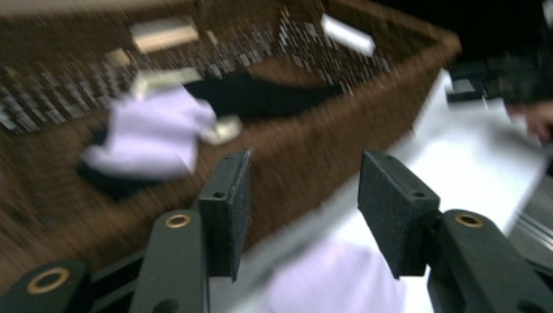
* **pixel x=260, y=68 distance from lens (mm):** 434
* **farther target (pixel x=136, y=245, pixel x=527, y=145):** pixel x=527, y=145
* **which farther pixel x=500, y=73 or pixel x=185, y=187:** pixel x=500, y=73
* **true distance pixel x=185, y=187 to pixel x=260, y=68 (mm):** 336
